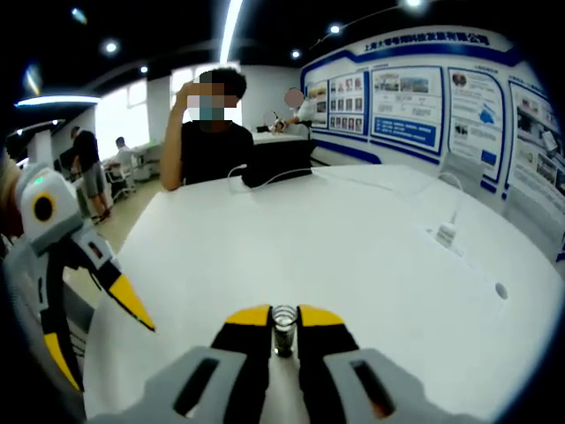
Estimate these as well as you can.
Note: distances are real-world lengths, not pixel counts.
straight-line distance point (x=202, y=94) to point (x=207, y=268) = 47.9 centimetres
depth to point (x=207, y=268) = 23.0 centimetres
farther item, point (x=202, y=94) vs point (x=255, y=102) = Point (x=255, y=102)
